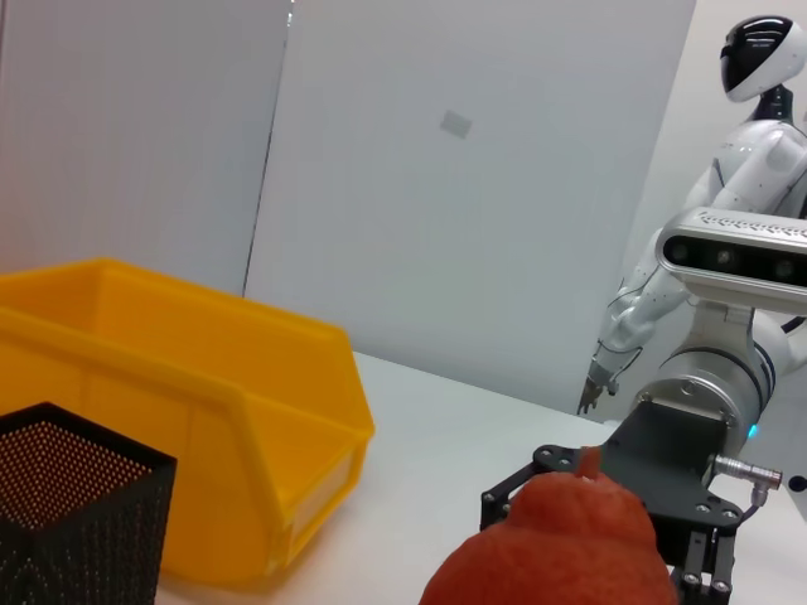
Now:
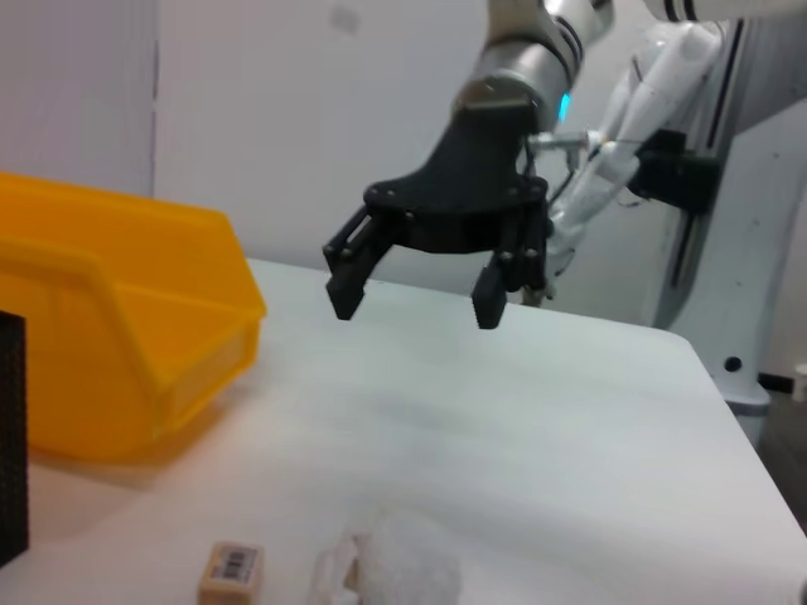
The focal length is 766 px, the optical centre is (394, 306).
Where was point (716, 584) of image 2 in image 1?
out of view
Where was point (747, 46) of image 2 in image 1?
out of view
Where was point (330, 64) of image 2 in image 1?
[438, 165]
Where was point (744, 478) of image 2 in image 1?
out of view
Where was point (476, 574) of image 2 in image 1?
out of view
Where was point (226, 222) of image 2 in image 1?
[347, 339]
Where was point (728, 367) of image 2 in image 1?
[792, 483]
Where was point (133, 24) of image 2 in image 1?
[254, 113]
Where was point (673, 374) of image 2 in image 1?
[776, 527]
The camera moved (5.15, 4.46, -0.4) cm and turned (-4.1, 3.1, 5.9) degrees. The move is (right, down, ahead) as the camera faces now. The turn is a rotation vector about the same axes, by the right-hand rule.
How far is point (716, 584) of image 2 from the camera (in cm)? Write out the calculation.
In image 1: out of view, so can't triangulate
Estimated depth: about 39.0 cm
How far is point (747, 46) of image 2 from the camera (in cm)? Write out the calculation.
In image 1: out of view, so can't triangulate
Estimated depth: about 185.5 cm
